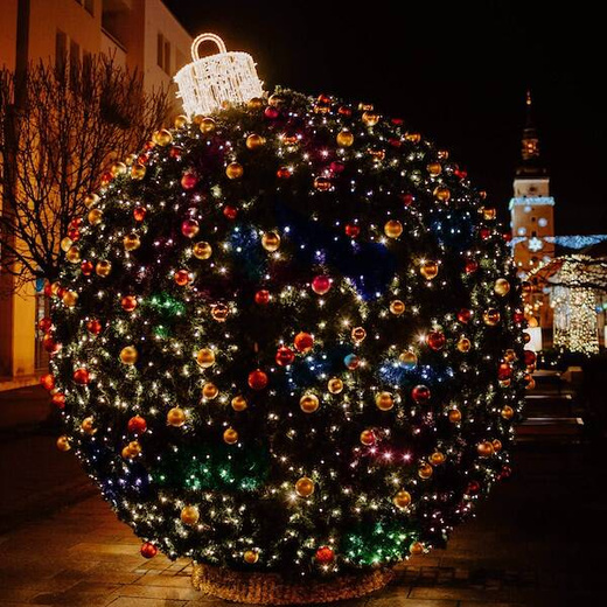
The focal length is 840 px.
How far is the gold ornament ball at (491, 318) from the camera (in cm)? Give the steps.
Opposite edges: (491, 308), (491, 326)
Physical span ~ 12.3 cm
Span in pixels = 326 - 308 = 18 px
Depth = focal length * physical span / span in pixels = 840 * 12.3 / 18 = 574.0 cm
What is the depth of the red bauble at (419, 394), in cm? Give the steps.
Opposite edges: (420, 384), (420, 404)
Physical span ~ 12.3 cm
Span in pixels = 404 - 384 = 20 px
Depth = focal length * physical span / span in pixels = 840 * 12.3 / 20 = 516.6 cm
